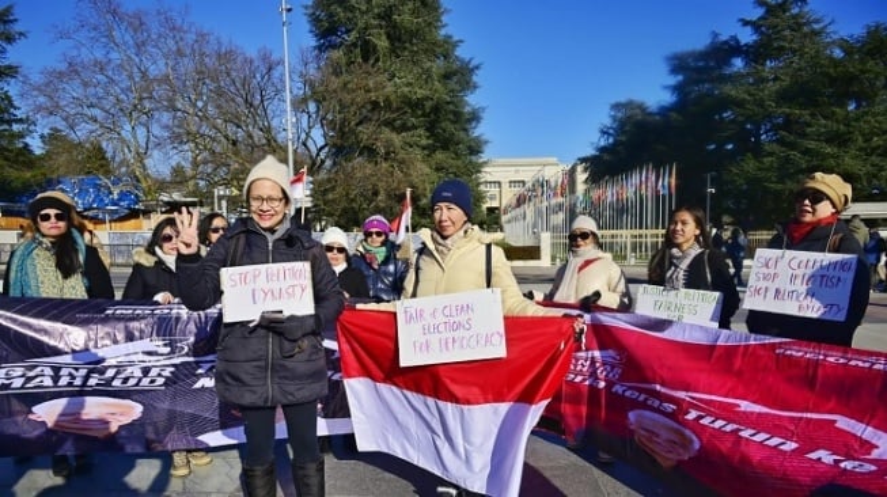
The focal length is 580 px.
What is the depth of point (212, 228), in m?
5.250
